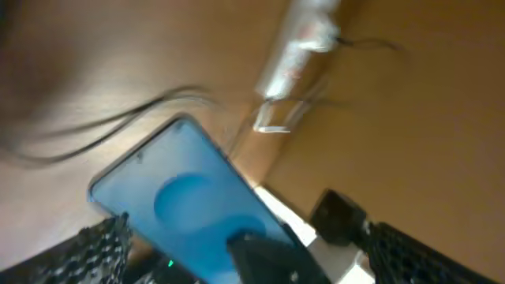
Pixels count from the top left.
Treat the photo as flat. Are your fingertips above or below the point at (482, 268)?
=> above
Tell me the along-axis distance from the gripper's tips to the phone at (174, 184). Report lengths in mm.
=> 60 millimeters
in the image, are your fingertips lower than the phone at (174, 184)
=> yes
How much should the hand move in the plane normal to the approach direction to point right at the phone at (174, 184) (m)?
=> left: 0.048 meters, then down: 0.021 meters
